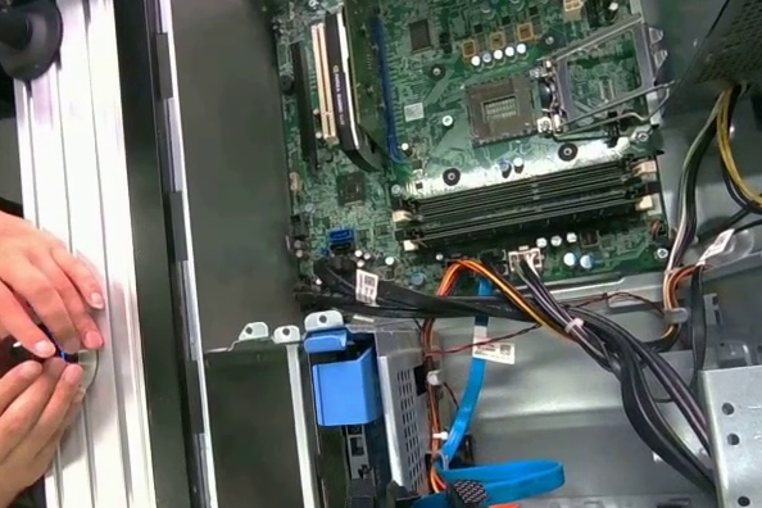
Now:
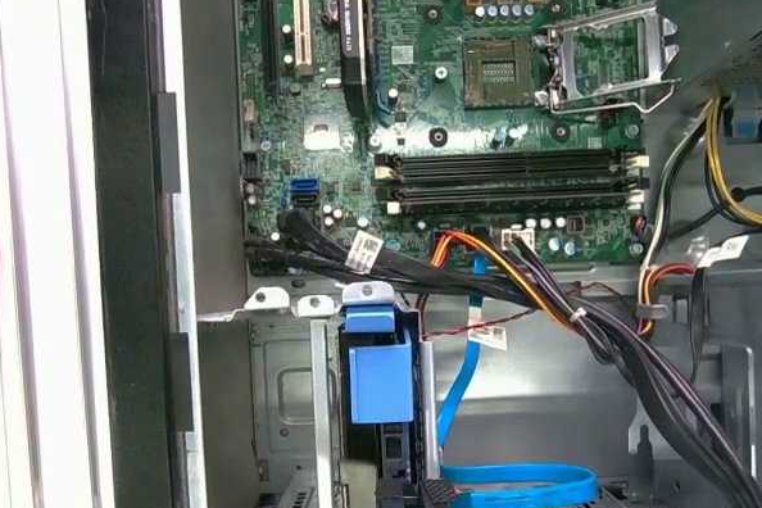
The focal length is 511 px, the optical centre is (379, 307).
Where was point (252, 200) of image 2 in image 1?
[299, 254]
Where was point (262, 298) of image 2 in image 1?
[250, 331]
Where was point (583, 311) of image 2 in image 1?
[579, 321]
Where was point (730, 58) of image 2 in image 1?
[702, 54]
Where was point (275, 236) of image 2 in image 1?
[318, 281]
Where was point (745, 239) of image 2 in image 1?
[732, 232]
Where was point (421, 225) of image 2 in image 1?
[439, 257]
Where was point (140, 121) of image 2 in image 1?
[157, 214]
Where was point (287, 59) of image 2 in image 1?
[318, 135]
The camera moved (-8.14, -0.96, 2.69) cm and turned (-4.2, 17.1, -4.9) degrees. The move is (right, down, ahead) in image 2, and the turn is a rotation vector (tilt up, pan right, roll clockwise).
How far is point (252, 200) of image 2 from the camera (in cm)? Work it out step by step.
Match in image 1: (299, 254)
Lens distortion: small
Corrected for the turn = (299, 254) rotated by (4.2, -17.1, 4.9) degrees = (135, 194)
Shift in x = 135 - 252 = -117 px
Pixels from centre = 135 - 379 = -244 px
Depth = (focal length · move right - pixels from centre · move ahead) / shift = (511 · (-8.14) - (-244) · 2.69) / (-117) = (-4159.54 - (-656.36)) / (-117) = -3503.18 / (-117) = 29.9 cm
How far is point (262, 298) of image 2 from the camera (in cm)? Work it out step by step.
Match in image 1: (250, 331)
Lens distortion: small
Corrected for the turn = (250, 331) rotated by (4.2, -17.1, 4.9) degrees = (69, 274)
Shift in x = 69 - 262 = -193 px
Pixels from centre = 69 - 379 = -310 px
Depth = (focal length · move right - pixels from centre · move ahead) / shift = (511 · (-8.14) - (-310) · 2.69) / (-193) = (-4159.54 - (-833.9)) / (-193) = -3325.64 / (-193) = 17.2 cm
